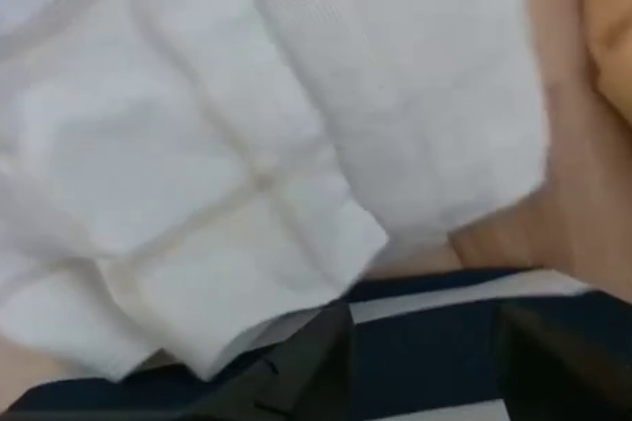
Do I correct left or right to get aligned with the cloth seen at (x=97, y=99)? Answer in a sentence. Relative to the end effector, the cloth seen at (x=97, y=99) falls on the left.
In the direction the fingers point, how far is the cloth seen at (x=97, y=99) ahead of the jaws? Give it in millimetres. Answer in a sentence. The along-axis distance from the fingertips to the cloth seen at (x=97, y=99) works out to 66mm.
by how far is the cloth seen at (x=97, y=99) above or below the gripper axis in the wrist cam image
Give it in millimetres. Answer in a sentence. The up/down move of the end effector in its own frame that lines it up with the cloth seen at (x=97, y=99) is 49mm up.
